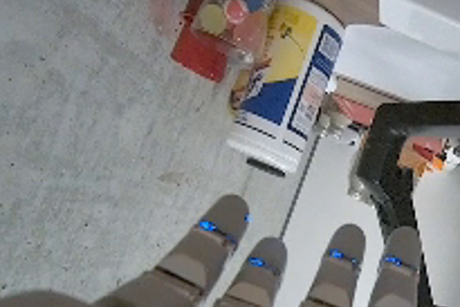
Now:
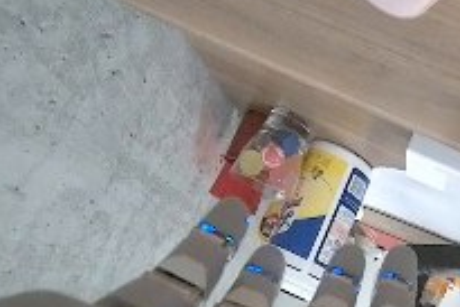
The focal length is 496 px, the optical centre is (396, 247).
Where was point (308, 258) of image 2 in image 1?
[281, 124]
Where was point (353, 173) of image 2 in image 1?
[324, 31]
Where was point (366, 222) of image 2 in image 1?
[341, 94]
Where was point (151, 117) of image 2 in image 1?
out of view
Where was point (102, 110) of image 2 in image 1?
out of view
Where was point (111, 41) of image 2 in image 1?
out of view
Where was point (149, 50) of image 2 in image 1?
out of view
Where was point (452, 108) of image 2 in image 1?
out of view
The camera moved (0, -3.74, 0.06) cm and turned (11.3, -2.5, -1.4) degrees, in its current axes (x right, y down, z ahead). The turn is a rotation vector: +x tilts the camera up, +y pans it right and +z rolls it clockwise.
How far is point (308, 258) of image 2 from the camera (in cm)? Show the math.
In image 1: (281, 124)
Lens distortion: small, but non-square pixels can throw off triangulation
Estimated depth: about 69.7 cm
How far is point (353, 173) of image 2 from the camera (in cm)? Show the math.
In image 1: (324, 31)
Lens distortion: small, but non-square pixels can throw off triangulation
Estimated depth: about 72.5 cm
